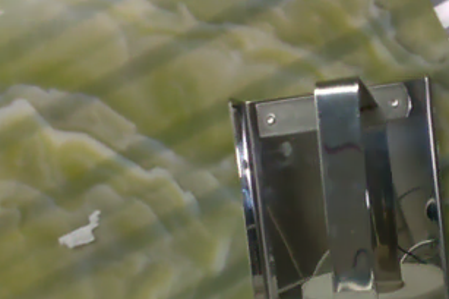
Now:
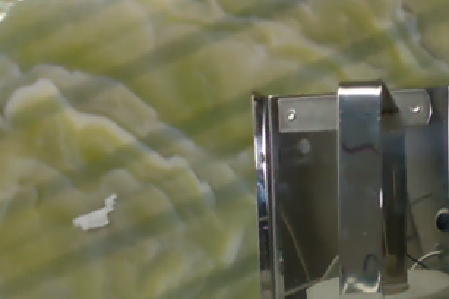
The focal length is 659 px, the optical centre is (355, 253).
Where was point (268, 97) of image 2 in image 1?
[246, 103]
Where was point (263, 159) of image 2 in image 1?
[246, 165]
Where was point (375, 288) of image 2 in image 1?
[368, 286]
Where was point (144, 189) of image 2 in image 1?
[127, 203]
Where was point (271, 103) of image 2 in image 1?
[249, 108]
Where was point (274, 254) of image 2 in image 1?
[265, 259]
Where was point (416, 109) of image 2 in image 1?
[395, 103]
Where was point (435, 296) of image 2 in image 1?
[431, 294]
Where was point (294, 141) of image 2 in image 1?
[276, 145]
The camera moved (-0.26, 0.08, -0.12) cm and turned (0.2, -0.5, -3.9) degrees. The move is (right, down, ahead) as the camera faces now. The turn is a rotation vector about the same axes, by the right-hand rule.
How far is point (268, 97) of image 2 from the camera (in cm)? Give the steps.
Match in image 1: (246, 103)
Lens distortion: small
With the camera's turn undone = (246, 103) rotated by (-0.2, 0.5, 3.9) degrees = (262, 99)
Parallax in x = 262 - 268 = -6 px, too small to triangulate
Estimated depth ≈ 34.6 cm
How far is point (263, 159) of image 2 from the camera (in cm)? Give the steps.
Match in image 1: (246, 165)
Lens distortion: small
With the camera's turn undone = (246, 165) rotated by (-0.2, 0.5, 3.9) degrees = (258, 160)
Parallax in x = 258 - 263 = -5 px, too small to triangulate
Estimated depth ≈ 34.8 cm
